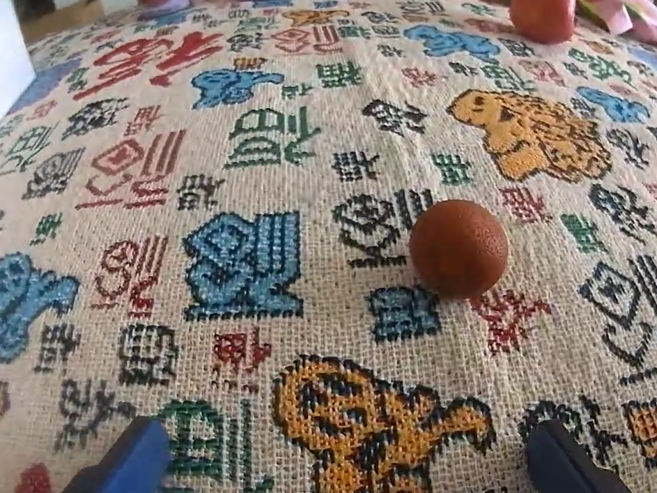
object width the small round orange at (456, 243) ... 3 cm
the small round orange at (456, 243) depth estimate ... 12 cm
